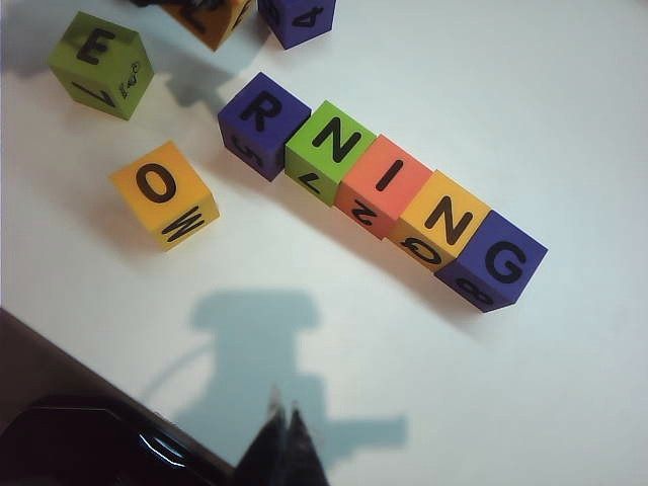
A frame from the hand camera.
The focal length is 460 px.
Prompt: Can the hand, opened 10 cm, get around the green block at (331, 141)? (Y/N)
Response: Y

